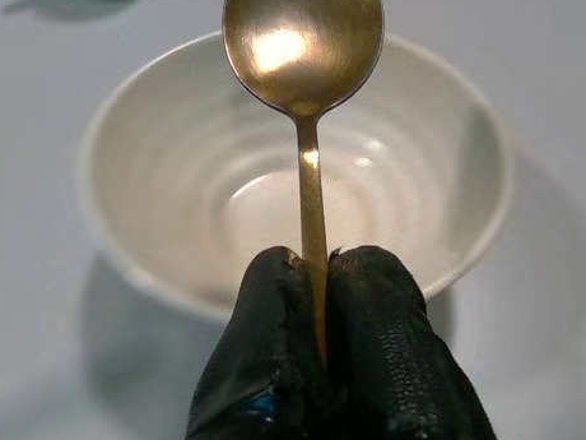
Q: please estimate depth for the spoon near (306, 38)
Answer in cm.
A: 12.6 cm.
Q: Where along the depth axis is pixel (124, 158), counting from the camera? Answer in cm.
A: 20.4 cm.
Q: Is pixel (233, 190) or pixel (3, 371) the nearer one?
A: Pixel (3, 371).
